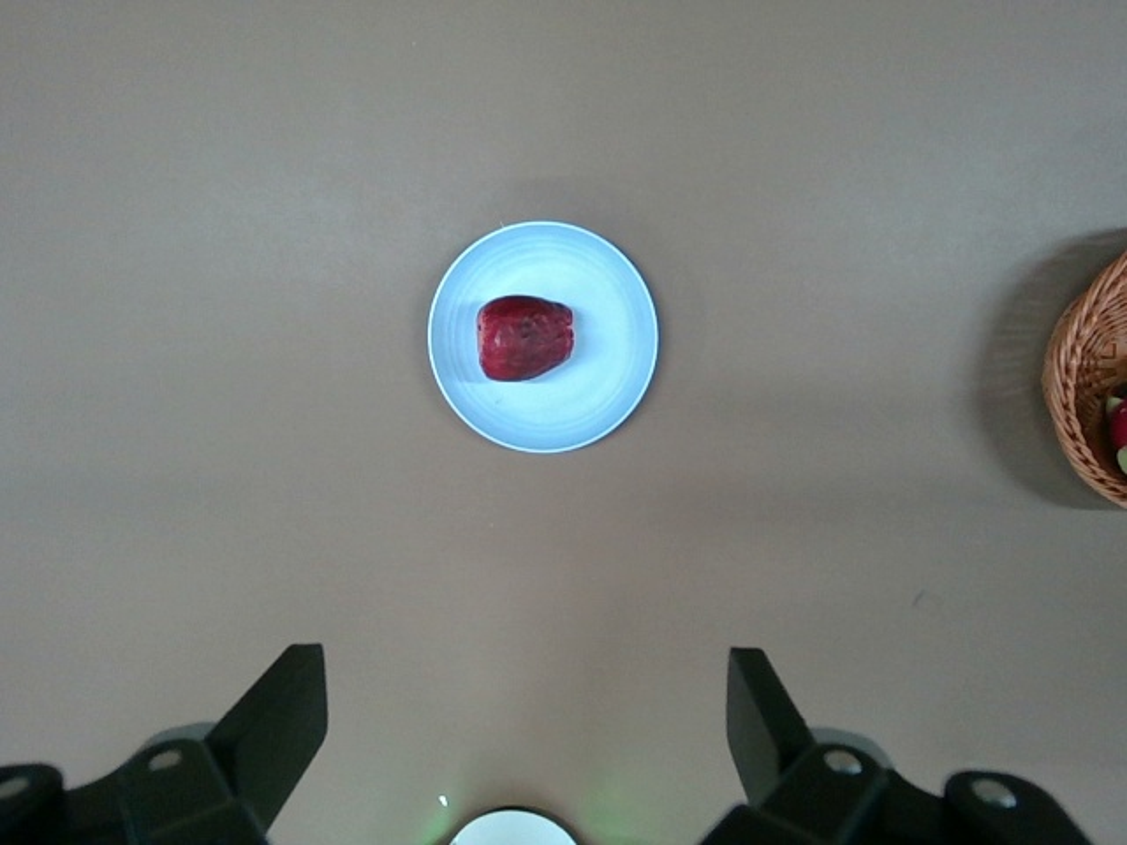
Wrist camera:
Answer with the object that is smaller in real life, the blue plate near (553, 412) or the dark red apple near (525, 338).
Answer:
The dark red apple
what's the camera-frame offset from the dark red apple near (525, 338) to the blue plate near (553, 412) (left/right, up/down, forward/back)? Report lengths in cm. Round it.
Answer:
2 centimeters to the right / 6 centimeters down / 7 centimeters forward
